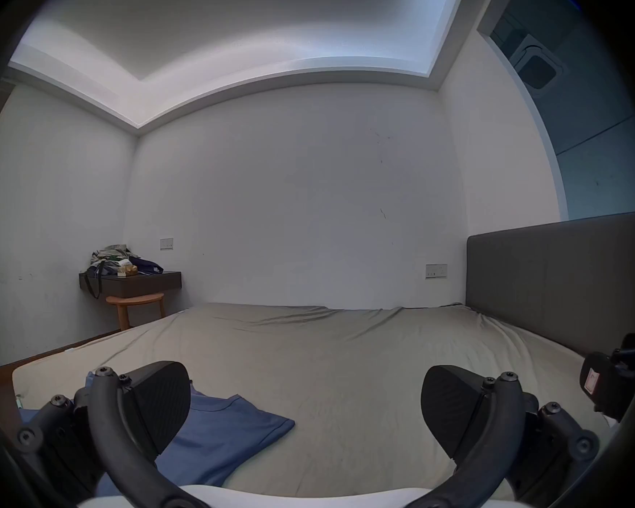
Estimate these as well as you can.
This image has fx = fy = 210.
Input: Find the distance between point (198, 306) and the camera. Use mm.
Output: 1331
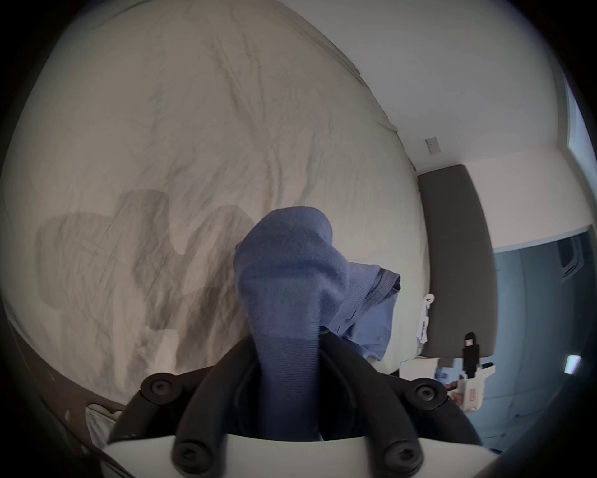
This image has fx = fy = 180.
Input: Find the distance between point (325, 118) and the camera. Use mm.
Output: 316
